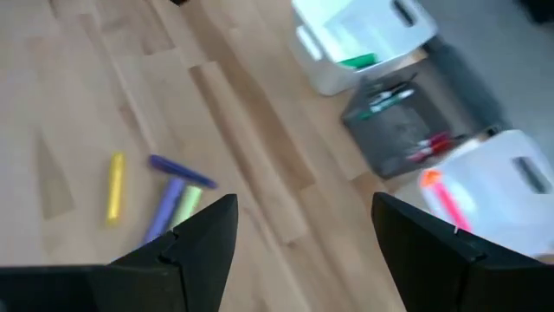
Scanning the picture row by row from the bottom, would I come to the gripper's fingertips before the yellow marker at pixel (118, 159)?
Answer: yes
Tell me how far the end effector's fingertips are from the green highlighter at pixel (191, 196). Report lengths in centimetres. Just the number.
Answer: 24.9
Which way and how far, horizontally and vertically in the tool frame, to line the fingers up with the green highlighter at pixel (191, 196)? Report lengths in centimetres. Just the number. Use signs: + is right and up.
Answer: (-11.7, -10.4)
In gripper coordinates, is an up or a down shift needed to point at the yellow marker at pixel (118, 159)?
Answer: down
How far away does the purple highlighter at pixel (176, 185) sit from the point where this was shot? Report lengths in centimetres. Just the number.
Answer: 33.0
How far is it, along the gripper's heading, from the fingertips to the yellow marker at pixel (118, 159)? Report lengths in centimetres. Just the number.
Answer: 21.2
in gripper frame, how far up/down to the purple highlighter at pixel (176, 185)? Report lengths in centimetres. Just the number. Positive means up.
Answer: -9.2
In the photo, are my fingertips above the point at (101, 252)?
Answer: yes
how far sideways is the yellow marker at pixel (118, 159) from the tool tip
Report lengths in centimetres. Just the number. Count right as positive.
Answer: -20.6
